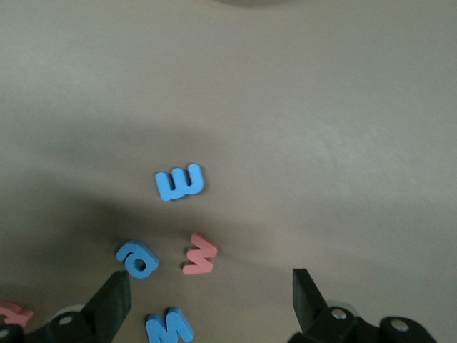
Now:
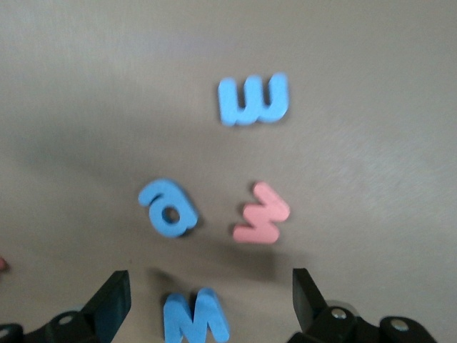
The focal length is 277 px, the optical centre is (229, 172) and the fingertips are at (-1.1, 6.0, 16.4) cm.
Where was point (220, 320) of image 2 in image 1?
[184, 327]
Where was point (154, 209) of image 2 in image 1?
[128, 262]
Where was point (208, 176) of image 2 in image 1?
[160, 234]
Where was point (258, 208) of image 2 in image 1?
[196, 250]
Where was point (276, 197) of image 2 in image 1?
[207, 242]
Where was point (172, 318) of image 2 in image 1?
[152, 331]
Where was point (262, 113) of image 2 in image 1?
[187, 190]
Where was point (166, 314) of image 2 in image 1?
[148, 328]
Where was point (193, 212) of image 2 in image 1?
[154, 260]
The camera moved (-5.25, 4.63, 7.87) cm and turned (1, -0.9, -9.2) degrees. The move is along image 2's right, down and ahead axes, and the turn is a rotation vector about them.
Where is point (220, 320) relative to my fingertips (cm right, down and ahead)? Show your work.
Same point in image 1: (184, 327)
Lens distortion: small
Without the rotation = (184, 327) rotated by (-1, 0.9, 9.2) degrees = (163, 324)
Shift in x = 163 − 220 = -57 px
Pixels from centre = 163 − 229 = -66 px
Depth = (focal length × move right − pixels from centre × move ahead) / shift = (277 × (-5.25) − (-66) × 7.87) / (-57) = (-1454.25 − (-519.42)) / (-57) = -934.83 / (-57) = 16.4 cm
Right of the camera = (x − centre x) × depth / focal length = (220 − 229) × 16.4 / 277 = -0.5 cm
Down from the camera = (y − centre y) × depth / focal length = (320 − 172) × 16.4 / 277 = 8.8 cm
Offset = (right, down, depth) − fingertips = (-0.5, 8.8, 16.4) − (-1.1, 6.0, 16.4) = (0.6, 2.8, 0.0) cm
Between the fingers? no
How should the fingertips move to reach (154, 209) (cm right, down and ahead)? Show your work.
Same point in image 1: (128, 262)
Lens distortion: small
Without the rotation = (128, 262) rotated by (-1, 0.9, 9.2) degrees = (119, 250)
Shift in y = 250 − 209 = 41 px
Pixels from centre = 250 − 172 = 78 px
Depth = (focal length × move down − pixels from centre × move ahead) / shift = (277 × 4.63 − 78 × 7.87) / 41 = (1282.51 − 613.86) / 41 = 668.65 / 41 = 16.3 cm
Right of the camera = (x − centre x) × depth / focal length = (154 − 229) × 16.3 / 277 = -4.4 cm
Down from the camera = (y − centre y) × depth / focal length = (209 − 172) × 16.3 / 277 = 2.2 cm
Offset = (right, down, depth) − fingertips = (-4.4, 2.2, 16.3) − (-1.1, 6.0, 16.4) = (-3.3, -3.8, -0.1) cm
Between the fingers? no
